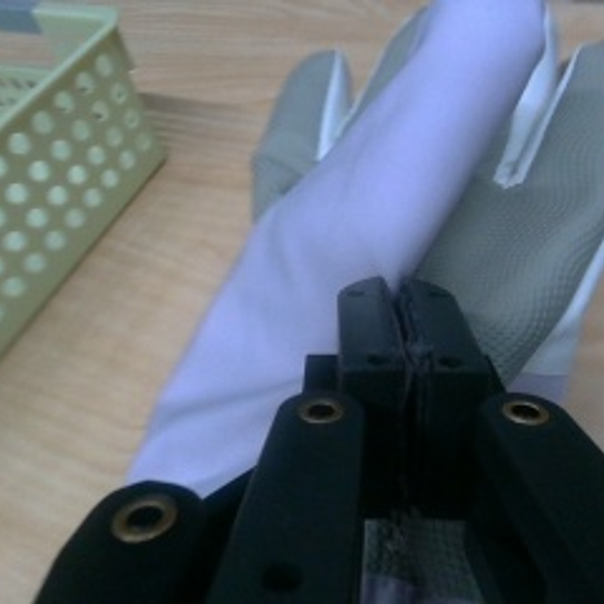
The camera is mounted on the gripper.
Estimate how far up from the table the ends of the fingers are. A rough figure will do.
10 cm
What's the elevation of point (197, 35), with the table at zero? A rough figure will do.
0 cm
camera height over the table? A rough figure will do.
19 cm
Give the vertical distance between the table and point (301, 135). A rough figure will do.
7 cm
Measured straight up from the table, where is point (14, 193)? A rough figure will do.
5 cm
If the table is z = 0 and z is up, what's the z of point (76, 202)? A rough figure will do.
3 cm
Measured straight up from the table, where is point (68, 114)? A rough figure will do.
6 cm
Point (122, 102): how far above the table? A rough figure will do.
5 cm
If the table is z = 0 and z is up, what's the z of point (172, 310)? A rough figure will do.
0 cm
